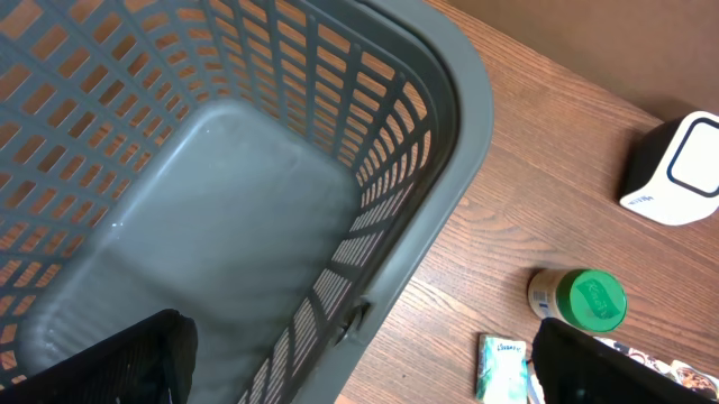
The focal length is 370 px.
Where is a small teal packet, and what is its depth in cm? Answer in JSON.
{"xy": [502, 365], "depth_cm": 41.5}
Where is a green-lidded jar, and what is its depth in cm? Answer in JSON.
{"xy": [579, 302], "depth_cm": 38.2}
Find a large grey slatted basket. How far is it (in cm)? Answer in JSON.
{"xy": [451, 146], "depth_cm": 18.9}
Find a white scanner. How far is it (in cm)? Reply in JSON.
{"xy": [685, 168], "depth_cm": 43.9}
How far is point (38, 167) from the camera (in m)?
0.286
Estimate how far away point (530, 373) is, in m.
0.420
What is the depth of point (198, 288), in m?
0.403
